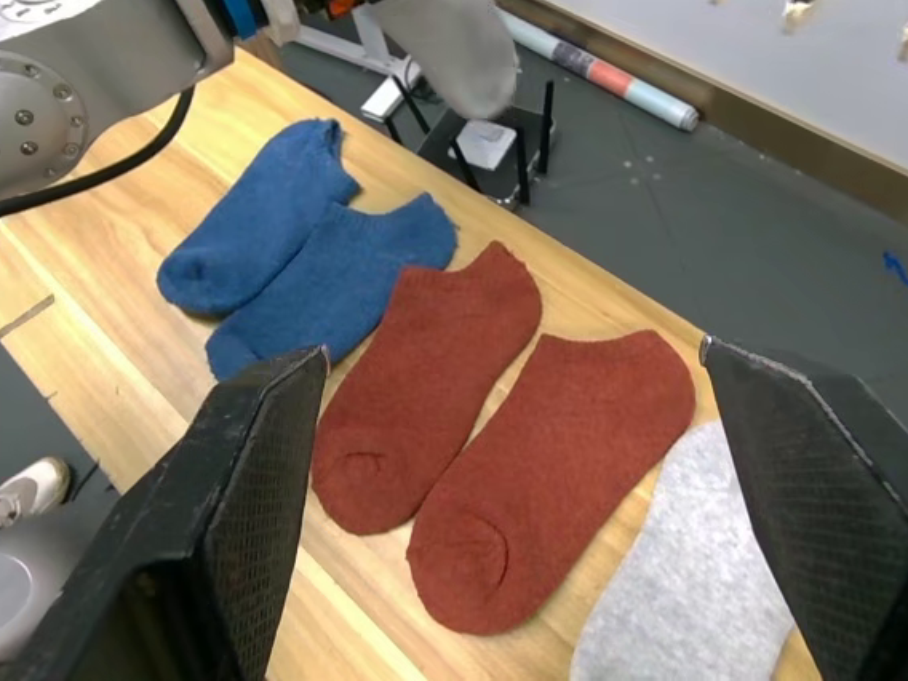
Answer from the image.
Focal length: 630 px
Question: Whats the length of the rust-red sock near x=592, y=413
(Unit: m) Roughly is fine. Tell me briefly.
Answer: Roughly 0.20 metres.

Question: Find the depth of the outermost light grey sock near x=691, y=608. (Unit: m) Roughly is fine. Tell me briefly.
Answer: Maybe 0.30 metres.

Question: How wide should I open the fingers to get around the rust-red sock near x=592, y=413 (m)? Roughly is fine. Tell me briefly.
Answer: That'd be about 0.08 metres.

